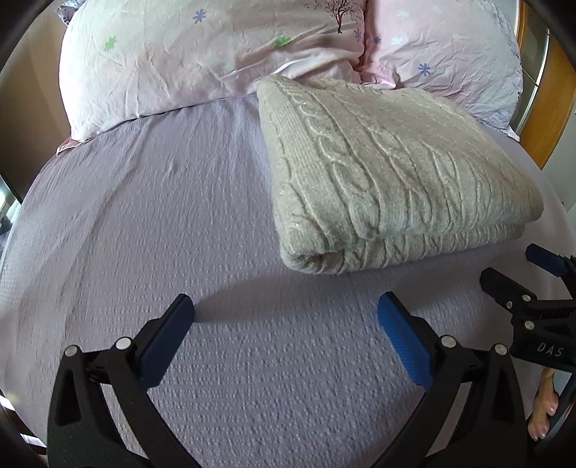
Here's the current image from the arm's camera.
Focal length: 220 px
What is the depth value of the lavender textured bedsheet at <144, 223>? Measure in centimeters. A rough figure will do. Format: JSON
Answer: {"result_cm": 14}
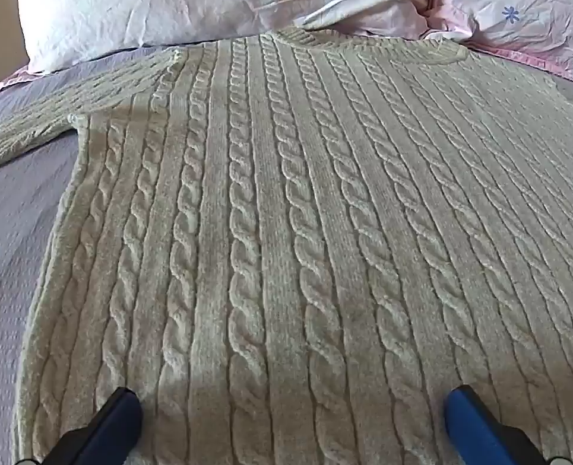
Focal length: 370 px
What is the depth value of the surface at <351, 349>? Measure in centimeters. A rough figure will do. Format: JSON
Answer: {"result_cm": 12}
